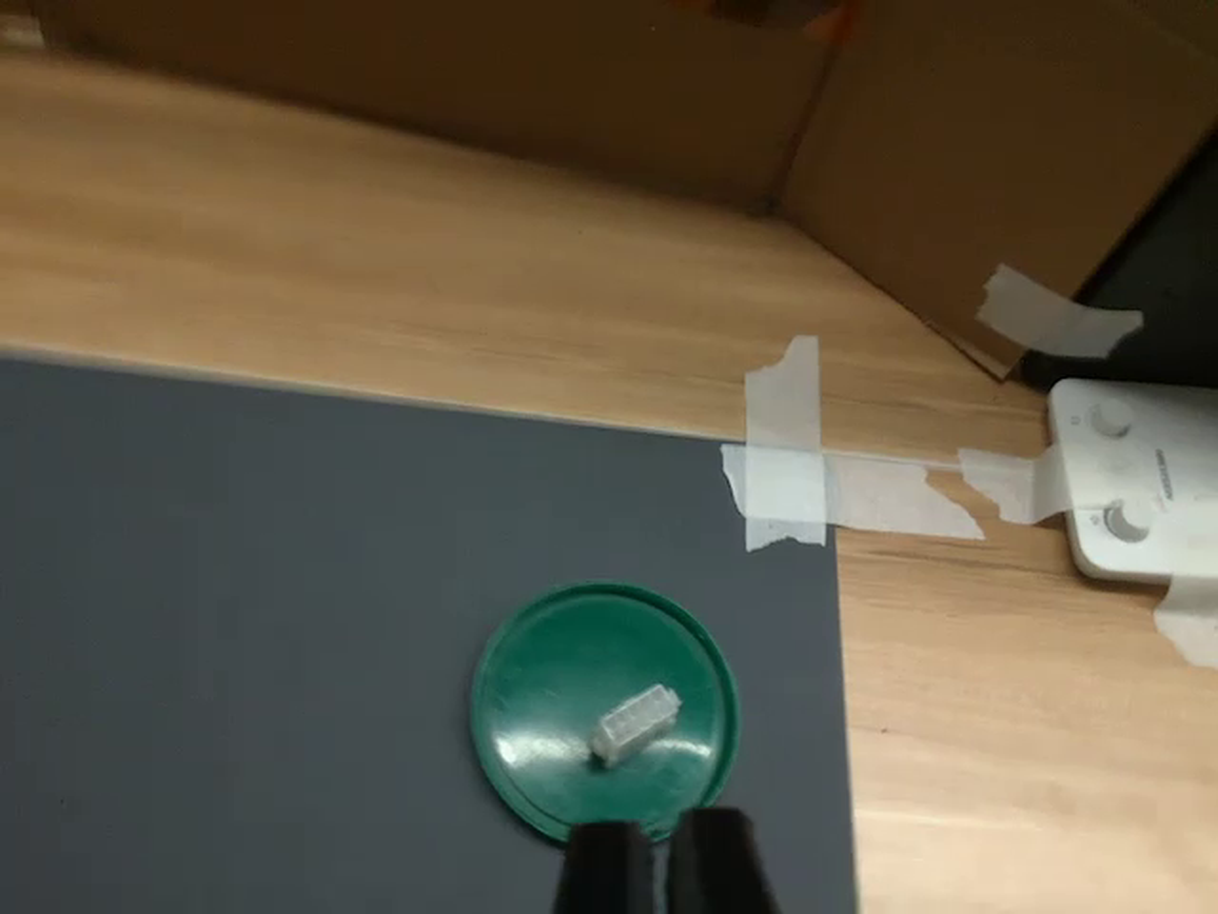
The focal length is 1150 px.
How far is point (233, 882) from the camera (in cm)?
33.8
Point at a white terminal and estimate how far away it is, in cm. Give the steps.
Pixel: (632, 724)
Opposite edges: (592, 753), (676, 694)
Size in pixels = √((676 - 592)² + (753 - 694)²) = 103 px
Actual size ≈ 3.2 cm
Depth = focal length · actual size / size in pixels = 1150 · 3.2 / 103 = 35.7 cm
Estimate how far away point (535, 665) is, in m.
0.38
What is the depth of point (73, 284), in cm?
42.8
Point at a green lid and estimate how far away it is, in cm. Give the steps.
Pixel: (560, 684)
Opposite edges: (471, 713), (737, 713)
Size in pixels = 737 - 471 = 266 px
Actual size ≈ 8.7 cm
Depth = focal length · actual size / size in pixels = 1150 · 8.7 / 266 = 37.6 cm
